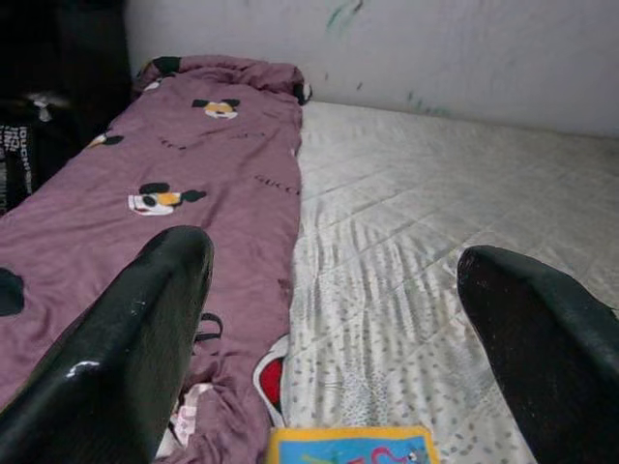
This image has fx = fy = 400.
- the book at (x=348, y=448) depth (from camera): 16.0 inches.
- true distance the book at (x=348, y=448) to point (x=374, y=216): 18.7 inches.
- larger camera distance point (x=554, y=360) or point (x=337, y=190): Point (x=337, y=190).
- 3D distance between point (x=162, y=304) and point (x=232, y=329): 17.1 inches.
